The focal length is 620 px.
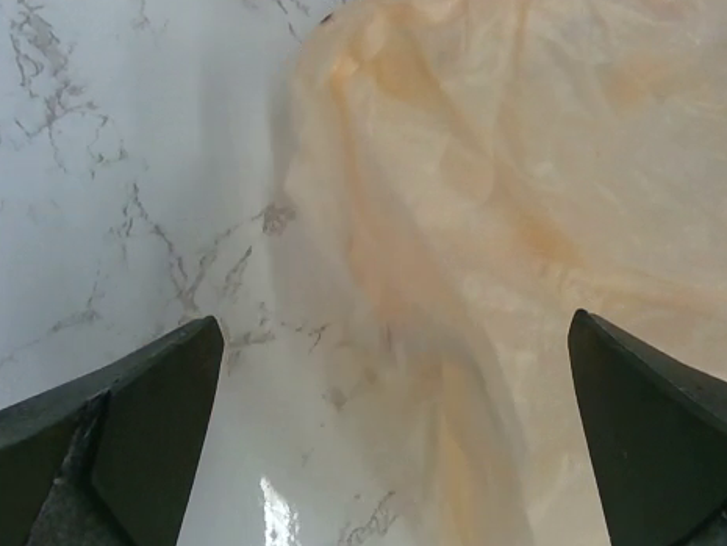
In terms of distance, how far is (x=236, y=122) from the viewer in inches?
10.98

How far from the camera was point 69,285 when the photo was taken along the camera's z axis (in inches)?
9.14

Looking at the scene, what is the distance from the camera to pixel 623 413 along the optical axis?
109mm

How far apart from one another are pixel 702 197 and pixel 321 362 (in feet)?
0.664

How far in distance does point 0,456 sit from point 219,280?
18.6 centimetres

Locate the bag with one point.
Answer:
(593, 190)

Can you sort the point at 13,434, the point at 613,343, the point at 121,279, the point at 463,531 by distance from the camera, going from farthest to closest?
the point at 463,531 > the point at 121,279 > the point at 613,343 > the point at 13,434

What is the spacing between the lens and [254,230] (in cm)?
27.0

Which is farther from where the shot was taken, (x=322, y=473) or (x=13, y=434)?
(x=322, y=473)

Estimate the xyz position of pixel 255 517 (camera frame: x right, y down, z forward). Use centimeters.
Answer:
(-4.1, 9.4, 24.1)

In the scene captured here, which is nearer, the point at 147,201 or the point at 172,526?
the point at 172,526

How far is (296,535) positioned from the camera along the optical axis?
0.807ft

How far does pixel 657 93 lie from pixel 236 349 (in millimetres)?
221

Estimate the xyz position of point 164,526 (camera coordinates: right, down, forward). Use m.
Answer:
(-0.038, 0.048, 0.119)

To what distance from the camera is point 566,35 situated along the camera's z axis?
240 mm

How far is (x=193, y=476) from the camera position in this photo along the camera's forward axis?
0.441ft

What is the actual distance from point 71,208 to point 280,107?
0.104m

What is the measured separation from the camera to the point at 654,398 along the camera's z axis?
0.097 meters
